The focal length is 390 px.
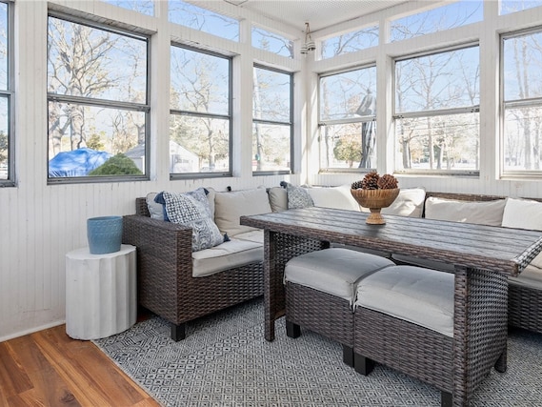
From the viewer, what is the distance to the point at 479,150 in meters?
3.57

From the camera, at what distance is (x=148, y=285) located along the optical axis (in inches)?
111

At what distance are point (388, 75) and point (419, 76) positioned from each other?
31cm

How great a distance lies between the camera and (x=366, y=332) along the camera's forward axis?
2049mm

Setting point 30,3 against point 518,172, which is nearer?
point 30,3

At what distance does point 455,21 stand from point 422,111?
0.86 m

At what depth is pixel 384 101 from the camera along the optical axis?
4.12m

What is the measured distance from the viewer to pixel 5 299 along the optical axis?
260 cm

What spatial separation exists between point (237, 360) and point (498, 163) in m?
2.83

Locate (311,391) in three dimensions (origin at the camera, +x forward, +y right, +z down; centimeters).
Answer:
(197, 21, 95)

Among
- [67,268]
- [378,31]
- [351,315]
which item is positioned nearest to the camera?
[351,315]

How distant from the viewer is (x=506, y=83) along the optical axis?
11.3 ft

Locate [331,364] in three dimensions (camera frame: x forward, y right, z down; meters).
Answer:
(2.23, 0.34, 0.92)

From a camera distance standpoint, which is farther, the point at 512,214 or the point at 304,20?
the point at 304,20

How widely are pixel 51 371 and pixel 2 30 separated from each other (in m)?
2.20

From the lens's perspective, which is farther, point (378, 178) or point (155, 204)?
point (155, 204)

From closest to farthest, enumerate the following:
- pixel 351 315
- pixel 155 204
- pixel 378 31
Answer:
pixel 351 315 → pixel 155 204 → pixel 378 31

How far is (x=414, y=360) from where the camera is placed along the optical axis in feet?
6.10

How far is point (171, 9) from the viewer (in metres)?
3.43

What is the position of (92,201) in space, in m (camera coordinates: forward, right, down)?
(2.99, -1.36, -0.01)

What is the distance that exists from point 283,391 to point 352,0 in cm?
356

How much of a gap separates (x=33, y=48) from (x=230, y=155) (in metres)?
1.96

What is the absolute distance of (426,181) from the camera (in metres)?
3.89
